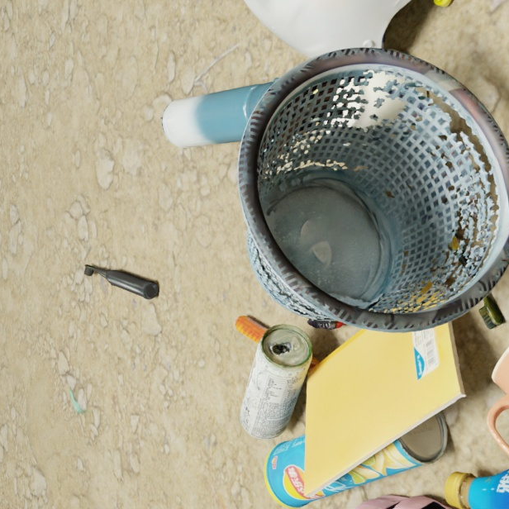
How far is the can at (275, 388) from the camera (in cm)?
82.6
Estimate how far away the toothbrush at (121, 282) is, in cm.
115.7
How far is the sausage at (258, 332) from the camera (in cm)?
88.1
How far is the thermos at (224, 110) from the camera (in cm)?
89.8
